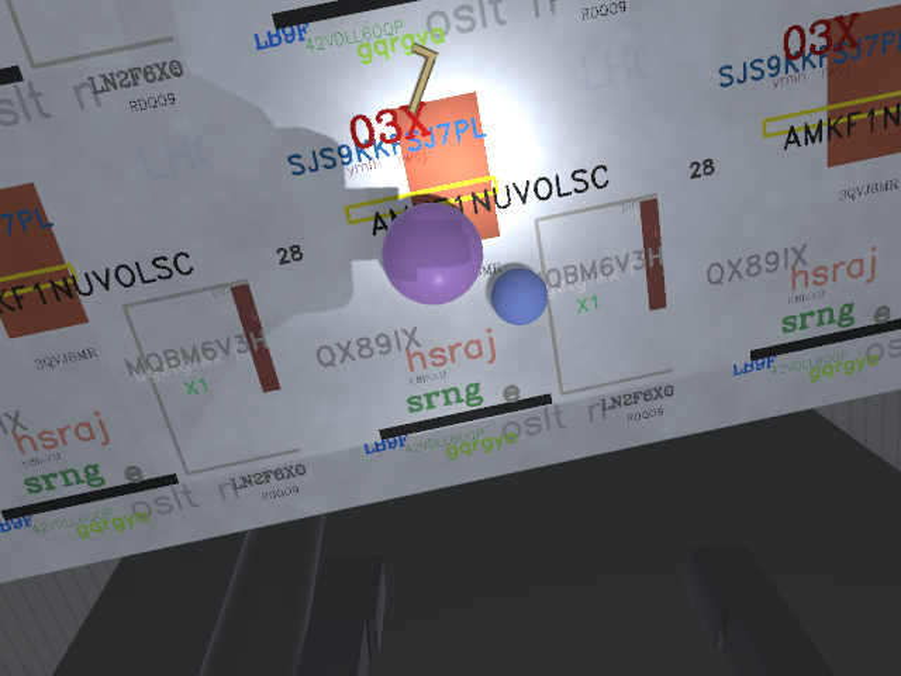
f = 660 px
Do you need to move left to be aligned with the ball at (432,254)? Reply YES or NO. YES
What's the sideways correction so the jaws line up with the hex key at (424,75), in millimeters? 29 left
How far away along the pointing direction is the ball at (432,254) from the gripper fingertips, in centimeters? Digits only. 28.0
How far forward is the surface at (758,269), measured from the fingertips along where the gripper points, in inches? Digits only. 14.2
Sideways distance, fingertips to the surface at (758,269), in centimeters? 21.8 right
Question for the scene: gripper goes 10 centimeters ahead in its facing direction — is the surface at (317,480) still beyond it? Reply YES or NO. YES
